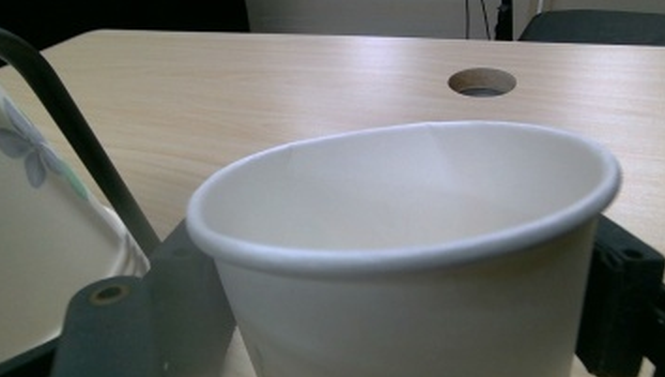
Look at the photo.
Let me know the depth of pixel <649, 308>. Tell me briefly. I'd say 6.8 cm.
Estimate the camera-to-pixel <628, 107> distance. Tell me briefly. That's 25.1 cm.
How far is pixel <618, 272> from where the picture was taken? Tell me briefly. 6.7 cm.
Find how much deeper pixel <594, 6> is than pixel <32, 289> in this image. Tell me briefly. By about 101.2 cm.
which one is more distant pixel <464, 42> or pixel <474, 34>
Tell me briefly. Pixel <474, 34> is the farther one.
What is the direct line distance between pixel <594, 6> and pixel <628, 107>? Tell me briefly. Approximately 112.9 cm.
